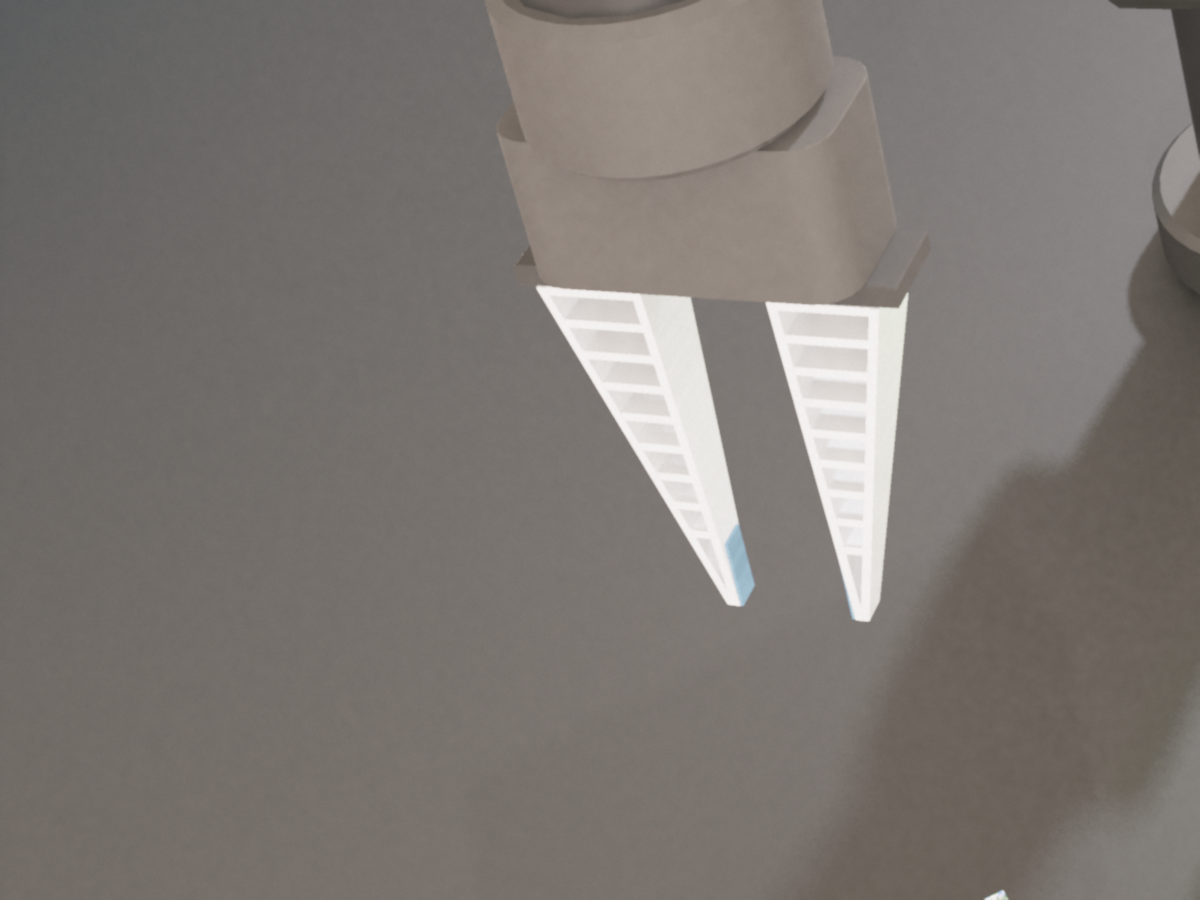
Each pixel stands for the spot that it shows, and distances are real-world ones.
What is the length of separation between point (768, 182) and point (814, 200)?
0.036 feet

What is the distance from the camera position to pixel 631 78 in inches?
22.52

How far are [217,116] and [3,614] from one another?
334 mm

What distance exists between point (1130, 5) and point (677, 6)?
1.684ft

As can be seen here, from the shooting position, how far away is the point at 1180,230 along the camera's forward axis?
3.642 feet

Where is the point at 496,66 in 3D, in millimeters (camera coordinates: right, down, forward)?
(-54, -198, 1383)

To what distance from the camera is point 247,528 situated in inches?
47.65

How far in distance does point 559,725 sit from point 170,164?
18.62 inches

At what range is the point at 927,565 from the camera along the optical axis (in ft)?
3.532

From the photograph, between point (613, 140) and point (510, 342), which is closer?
point (613, 140)

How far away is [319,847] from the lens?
1.075 m

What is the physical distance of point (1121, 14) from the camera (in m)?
1.263

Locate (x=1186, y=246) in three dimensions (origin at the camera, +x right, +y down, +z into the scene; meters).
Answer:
(0.243, -0.084, 1.107)

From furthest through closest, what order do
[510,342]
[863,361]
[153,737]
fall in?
[510,342] → [153,737] → [863,361]

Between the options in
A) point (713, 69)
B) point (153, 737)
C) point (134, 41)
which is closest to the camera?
point (713, 69)

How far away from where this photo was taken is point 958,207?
1209 mm

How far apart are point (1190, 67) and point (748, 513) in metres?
0.256

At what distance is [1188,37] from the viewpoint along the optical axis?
3.434ft

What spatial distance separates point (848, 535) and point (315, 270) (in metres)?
0.675

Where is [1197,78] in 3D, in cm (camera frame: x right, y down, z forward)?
(23.7, -14.7, 106.1)

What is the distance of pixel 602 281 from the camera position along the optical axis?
2.085ft

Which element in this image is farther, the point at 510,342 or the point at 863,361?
the point at 510,342
